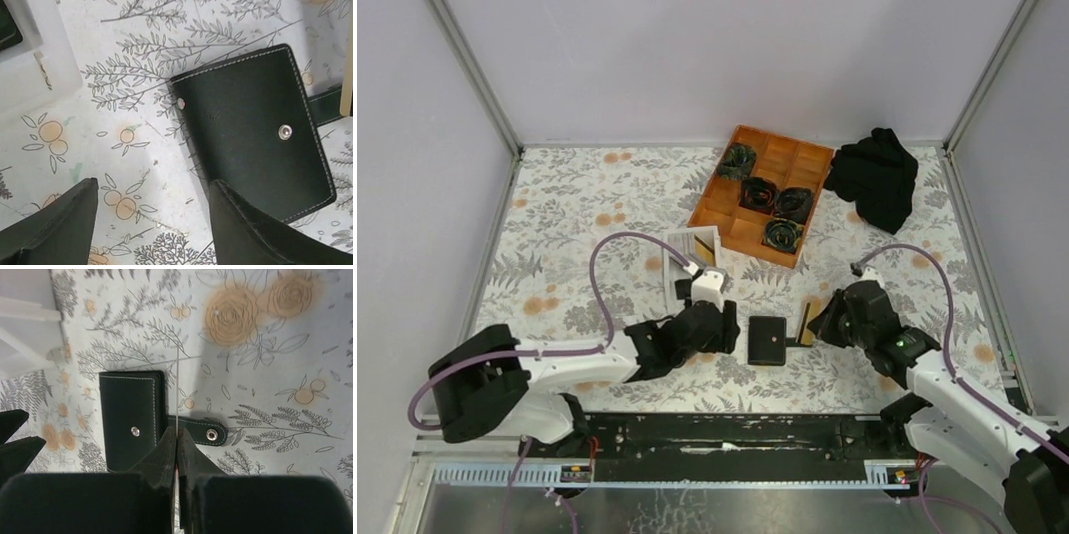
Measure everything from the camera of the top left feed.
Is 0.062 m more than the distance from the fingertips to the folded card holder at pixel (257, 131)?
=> No.
